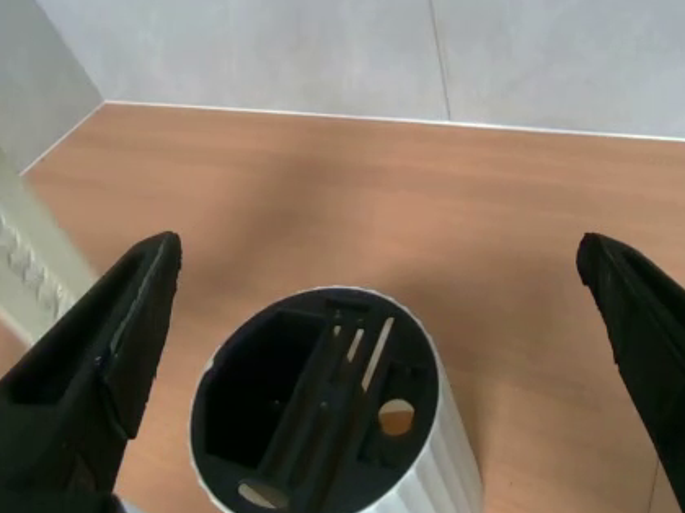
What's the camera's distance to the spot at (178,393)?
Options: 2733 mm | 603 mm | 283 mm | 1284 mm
603 mm
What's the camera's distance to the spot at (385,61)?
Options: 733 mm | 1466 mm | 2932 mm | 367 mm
733 mm
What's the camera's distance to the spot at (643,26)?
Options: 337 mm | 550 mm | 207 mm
550 mm
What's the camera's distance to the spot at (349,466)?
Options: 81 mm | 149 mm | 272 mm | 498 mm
272 mm
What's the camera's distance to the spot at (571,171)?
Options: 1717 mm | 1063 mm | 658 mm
658 mm
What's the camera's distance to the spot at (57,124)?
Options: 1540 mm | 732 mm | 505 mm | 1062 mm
1062 mm
